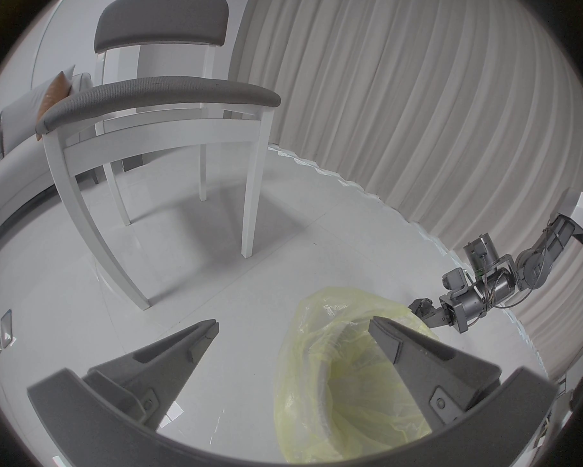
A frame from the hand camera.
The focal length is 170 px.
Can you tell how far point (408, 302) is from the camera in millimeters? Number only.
548
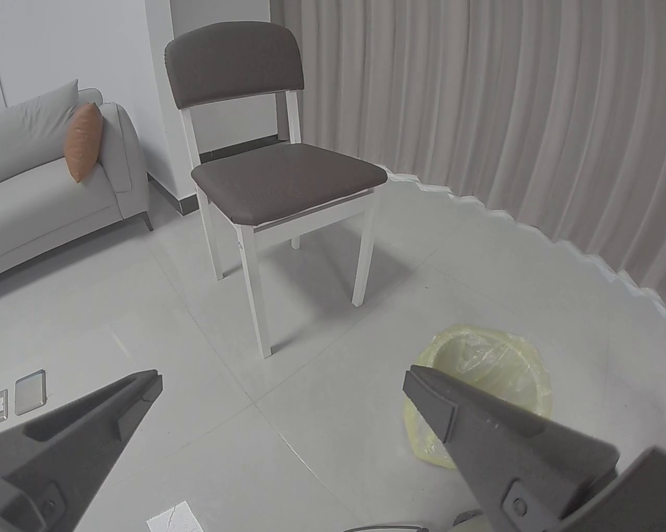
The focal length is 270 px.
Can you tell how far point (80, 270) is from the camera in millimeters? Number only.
859
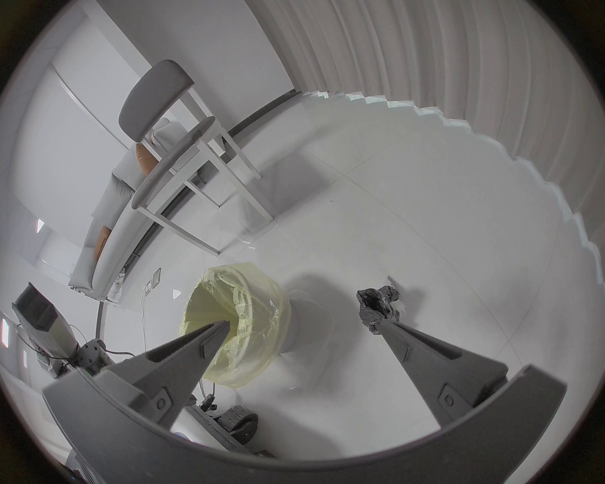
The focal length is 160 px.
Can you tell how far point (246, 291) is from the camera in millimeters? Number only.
281
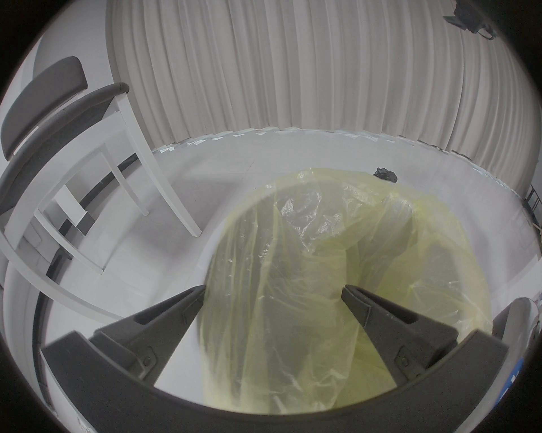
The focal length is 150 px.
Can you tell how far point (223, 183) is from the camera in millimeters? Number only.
639
